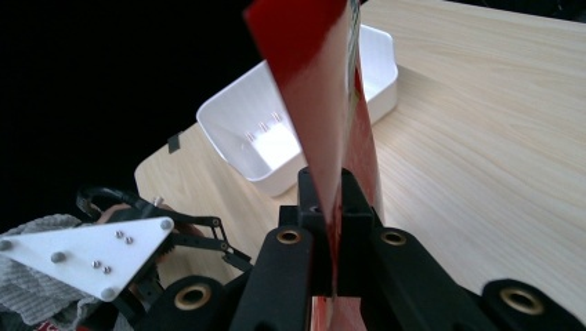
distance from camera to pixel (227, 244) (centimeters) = 27
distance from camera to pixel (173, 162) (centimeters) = 51
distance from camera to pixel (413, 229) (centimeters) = 29
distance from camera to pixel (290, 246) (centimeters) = 7
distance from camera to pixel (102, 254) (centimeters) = 20
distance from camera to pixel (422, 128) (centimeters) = 36
